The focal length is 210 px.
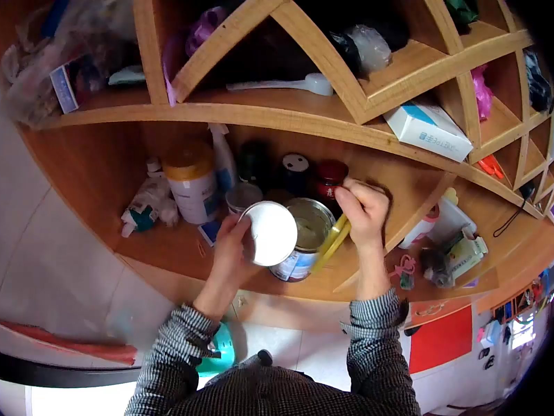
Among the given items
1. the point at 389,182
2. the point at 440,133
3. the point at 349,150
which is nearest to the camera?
the point at 440,133

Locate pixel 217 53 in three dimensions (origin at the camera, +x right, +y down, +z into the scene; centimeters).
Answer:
(-4.0, -11.4, 12.3)

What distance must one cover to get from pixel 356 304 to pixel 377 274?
0.08 m

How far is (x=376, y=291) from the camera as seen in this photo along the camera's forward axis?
11.27 inches

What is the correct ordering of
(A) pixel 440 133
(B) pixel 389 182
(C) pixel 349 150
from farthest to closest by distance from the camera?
(C) pixel 349 150 → (B) pixel 389 182 → (A) pixel 440 133

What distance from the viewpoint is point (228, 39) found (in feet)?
0.37

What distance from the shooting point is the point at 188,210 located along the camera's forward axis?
529 millimetres

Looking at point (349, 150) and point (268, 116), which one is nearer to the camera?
point (268, 116)

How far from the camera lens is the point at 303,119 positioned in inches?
6.50

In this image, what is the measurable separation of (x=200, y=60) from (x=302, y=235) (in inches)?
18.71

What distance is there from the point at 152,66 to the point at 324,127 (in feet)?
0.51

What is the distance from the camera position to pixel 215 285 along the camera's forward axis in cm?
31.1

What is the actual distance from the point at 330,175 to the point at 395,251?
1.118 ft

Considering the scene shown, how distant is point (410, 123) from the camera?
0.14 meters

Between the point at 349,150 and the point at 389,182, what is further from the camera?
the point at 349,150

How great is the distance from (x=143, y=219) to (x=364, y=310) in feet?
1.92

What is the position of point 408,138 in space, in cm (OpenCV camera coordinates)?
(11.1, -5.5, 14.6)

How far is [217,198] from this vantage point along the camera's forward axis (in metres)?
0.58

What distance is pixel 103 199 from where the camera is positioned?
1.511ft

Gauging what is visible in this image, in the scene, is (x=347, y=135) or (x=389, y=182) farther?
(x=389, y=182)

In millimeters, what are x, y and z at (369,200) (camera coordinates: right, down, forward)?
(114, -8, 243)

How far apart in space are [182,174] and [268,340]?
1.17 metres

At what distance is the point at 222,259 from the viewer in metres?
0.33
